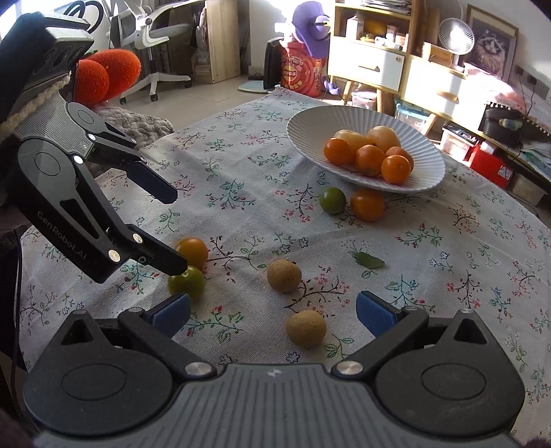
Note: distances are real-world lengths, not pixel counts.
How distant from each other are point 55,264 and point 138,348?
22.8 cm

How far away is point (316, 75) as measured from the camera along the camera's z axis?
1.237m

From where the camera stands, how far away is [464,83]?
0.699 m

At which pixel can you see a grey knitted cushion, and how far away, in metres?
(131,120), 0.364 metres

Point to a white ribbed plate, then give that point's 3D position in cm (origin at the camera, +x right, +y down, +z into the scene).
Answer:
(310, 120), at (5.1, -15.7, 32.9)

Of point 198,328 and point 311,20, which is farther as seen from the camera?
point 311,20

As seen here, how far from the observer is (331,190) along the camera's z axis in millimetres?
250

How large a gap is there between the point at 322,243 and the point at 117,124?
0.379 meters

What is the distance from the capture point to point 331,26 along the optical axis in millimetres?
912

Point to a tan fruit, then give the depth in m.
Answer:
[306,327], 0.158 m

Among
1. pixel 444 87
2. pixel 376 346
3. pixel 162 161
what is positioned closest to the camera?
pixel 376 346

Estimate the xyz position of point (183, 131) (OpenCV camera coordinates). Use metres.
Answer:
(-0.142, -0.161, 0.365)

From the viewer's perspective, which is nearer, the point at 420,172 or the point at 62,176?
the point at 62,176

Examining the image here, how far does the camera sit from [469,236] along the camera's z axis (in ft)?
0.764

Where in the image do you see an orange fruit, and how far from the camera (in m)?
(191,250), 0.198 m

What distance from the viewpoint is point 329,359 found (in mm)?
158

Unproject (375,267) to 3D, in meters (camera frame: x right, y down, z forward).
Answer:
(0.089, 0.029, 0.210)

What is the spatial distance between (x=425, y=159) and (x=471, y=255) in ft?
0.456

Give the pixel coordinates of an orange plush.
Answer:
[103,72]

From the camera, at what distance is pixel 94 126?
5.94 inches

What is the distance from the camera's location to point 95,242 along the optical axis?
0.325 ft

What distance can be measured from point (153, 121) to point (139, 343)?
0.443 metres
